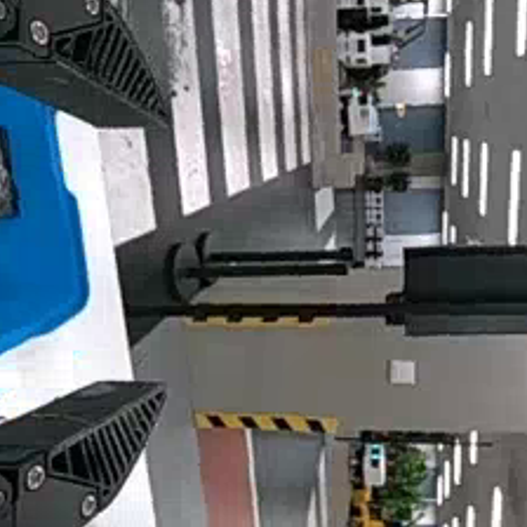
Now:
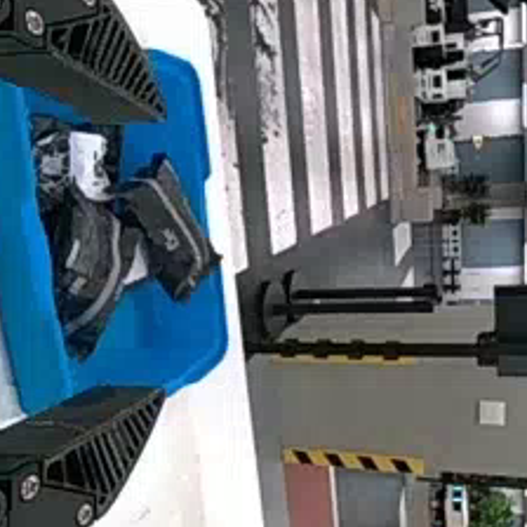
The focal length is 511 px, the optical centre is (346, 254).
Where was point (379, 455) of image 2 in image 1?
[292, 415]
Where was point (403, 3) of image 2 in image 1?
out of view
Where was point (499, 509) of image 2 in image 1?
[414, 463]
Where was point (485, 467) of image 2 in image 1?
[398, 423]
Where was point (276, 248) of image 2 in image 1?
[187, 209]
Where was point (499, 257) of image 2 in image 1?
[420, 224]
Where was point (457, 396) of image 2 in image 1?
[369, 356]
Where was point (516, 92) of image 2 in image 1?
[439, 62]
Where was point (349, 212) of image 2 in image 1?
[268, 175]
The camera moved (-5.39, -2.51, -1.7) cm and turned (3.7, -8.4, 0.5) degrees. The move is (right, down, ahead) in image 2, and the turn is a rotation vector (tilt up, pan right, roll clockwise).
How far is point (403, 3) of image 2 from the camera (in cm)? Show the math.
In image 1: out of view, so can't triangulate
Depth ≈ 660.1 cm
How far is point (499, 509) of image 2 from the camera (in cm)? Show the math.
In image 1: (414, 463)
Lens distortion: small
Corrected for the turn = (414, 463) rotated by (-3.7, 8.4, -0.5) degrees = (498, 509)
Shift in x = 498 - 499 = -1 px, too small to triangulate
Depth ≈ 993.8 cm
